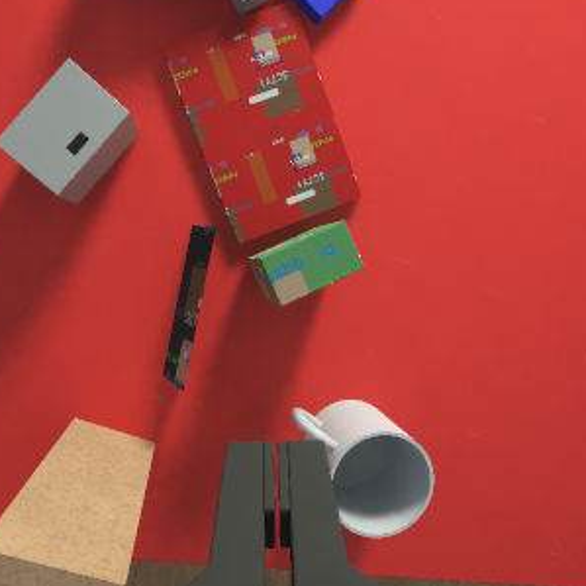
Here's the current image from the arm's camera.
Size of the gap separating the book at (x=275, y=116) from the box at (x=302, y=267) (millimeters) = 11
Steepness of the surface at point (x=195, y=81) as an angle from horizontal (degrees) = 0
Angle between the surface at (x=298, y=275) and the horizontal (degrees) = 0
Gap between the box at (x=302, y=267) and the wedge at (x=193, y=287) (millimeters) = 34
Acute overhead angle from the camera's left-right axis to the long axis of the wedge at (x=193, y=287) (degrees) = 78
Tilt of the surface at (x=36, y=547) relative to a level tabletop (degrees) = 90
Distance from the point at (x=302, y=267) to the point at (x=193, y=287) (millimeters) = 107
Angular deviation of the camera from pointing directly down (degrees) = 11
